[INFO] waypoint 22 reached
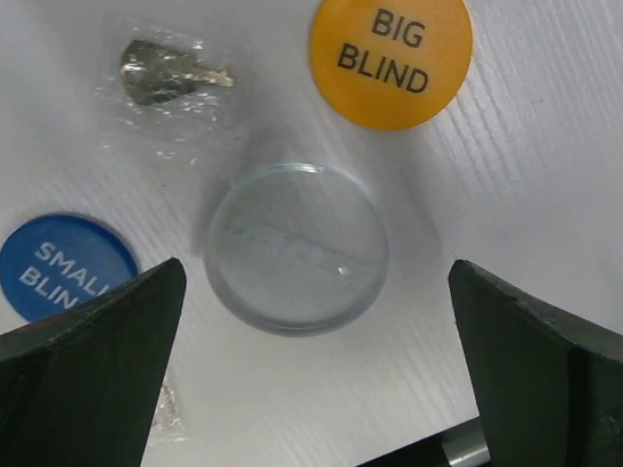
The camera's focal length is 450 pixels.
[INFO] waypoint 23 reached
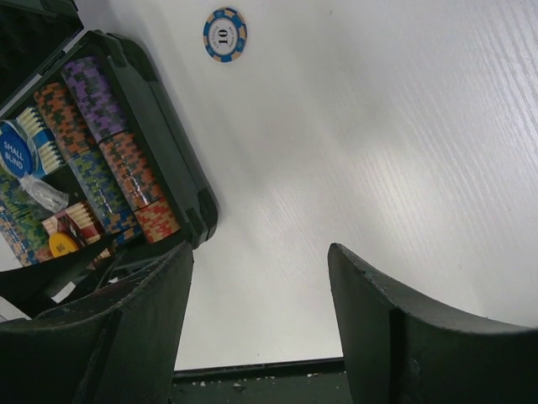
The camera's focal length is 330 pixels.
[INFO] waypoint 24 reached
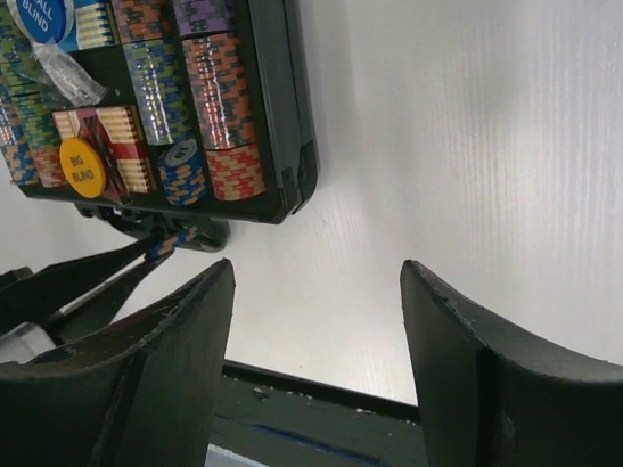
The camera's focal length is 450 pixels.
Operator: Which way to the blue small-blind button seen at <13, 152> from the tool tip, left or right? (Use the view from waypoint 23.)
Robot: Confirmed: left.
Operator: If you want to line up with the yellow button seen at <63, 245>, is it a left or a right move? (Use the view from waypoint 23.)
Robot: Pretty sure it's left.
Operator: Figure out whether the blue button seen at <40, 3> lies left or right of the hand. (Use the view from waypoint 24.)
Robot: The answer is left.
